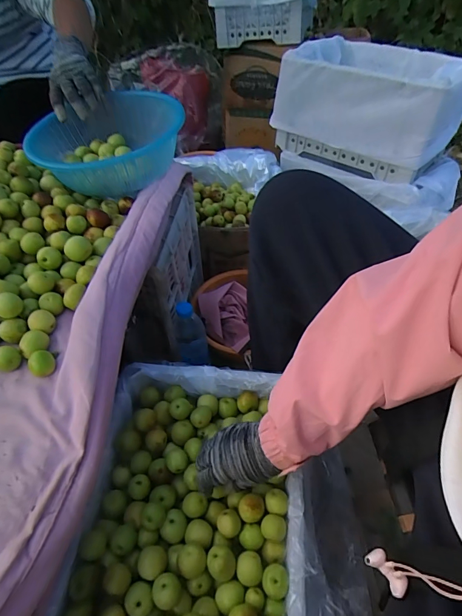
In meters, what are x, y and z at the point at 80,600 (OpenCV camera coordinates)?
(-0.168, 0.328, 0.403)

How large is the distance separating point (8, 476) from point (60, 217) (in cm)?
39.1

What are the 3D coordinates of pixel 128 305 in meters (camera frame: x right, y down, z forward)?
(-0.147, -0.003, 0.517)

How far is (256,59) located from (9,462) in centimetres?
141.8

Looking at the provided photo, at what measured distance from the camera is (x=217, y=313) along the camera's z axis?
0.834 m

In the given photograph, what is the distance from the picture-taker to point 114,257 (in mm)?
521

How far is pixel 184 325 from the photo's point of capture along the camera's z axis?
744 millimetres

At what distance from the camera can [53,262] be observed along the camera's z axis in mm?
530

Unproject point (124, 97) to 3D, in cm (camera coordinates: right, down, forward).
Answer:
(-21.5, -42.5, 72.6)

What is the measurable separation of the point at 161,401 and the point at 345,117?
851mm

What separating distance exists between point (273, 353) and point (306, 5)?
4.246 feet

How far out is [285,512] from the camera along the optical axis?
0.452 meters

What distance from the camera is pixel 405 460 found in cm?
35.9

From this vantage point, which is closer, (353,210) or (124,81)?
(353,210)

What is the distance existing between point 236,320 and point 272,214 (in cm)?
38.7

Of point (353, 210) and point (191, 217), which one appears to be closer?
point (353, 210)

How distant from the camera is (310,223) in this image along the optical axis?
45.8 centimetres

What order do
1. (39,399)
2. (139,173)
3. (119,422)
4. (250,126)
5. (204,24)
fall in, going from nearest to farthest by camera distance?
(39,399) < (119,422) < (139,173) < (250,126) < (204,24)

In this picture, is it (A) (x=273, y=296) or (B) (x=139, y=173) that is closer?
(A) (x=273, y=296)

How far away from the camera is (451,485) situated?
0.246 metres

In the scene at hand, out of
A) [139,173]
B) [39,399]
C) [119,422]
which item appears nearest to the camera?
[39,399]

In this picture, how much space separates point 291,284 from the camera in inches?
17.70

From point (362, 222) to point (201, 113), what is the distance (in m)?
1.290
